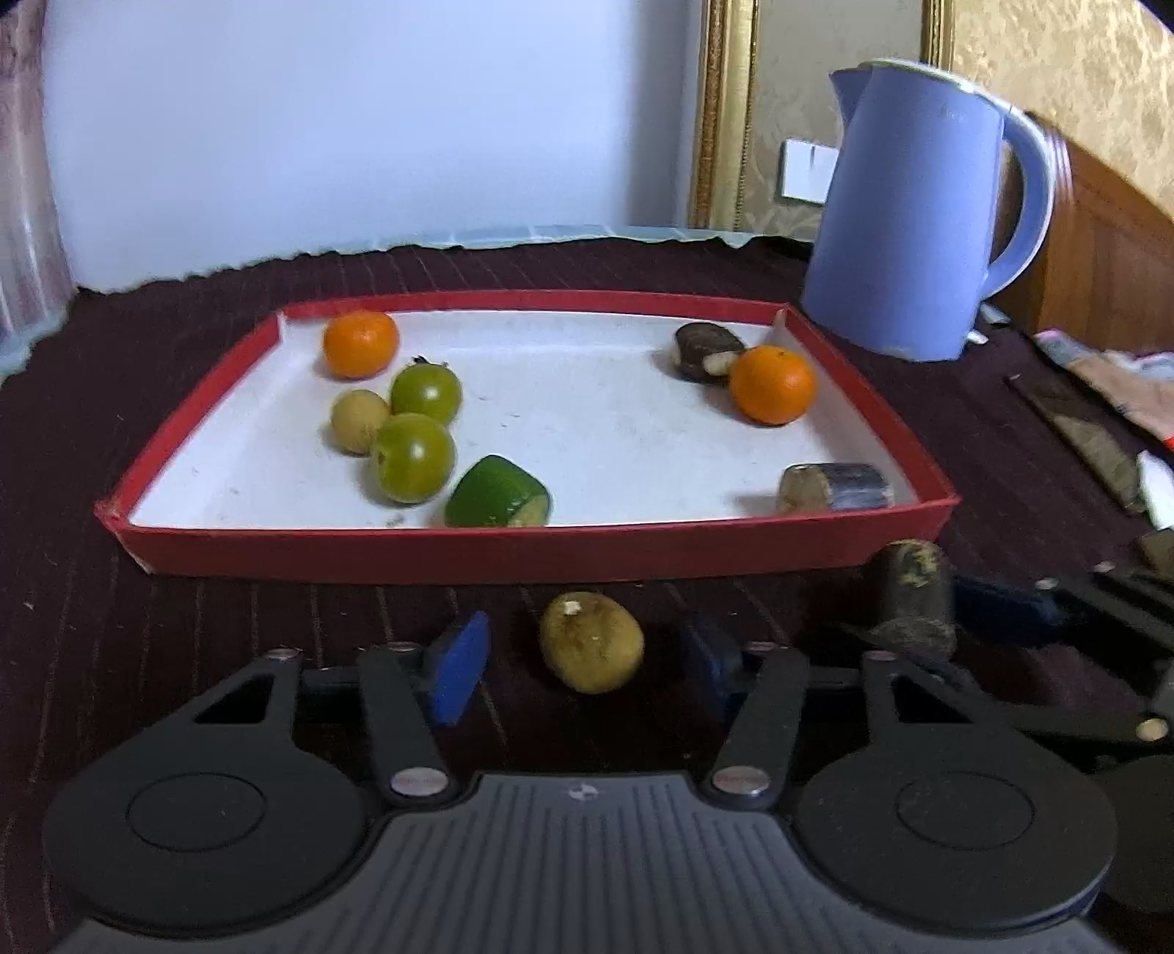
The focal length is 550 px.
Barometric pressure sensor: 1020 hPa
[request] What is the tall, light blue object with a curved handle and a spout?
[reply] It appears to be an electric kettle.
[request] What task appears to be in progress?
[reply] Picking up a small round item
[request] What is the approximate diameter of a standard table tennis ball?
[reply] A standard table tennis ball is approximately 40 millimetres in diameter.
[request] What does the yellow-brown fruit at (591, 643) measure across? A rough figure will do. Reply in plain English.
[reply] Something like 3 centimeters.
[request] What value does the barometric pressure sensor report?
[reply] 1020 hPa
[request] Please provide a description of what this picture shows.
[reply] A robotic gripper is positioned around a small yellowish-brown round item on a dark striped cloth, in front of a red-edged white tray of assorted produce, with a blue jug-shaped vessel behind it.
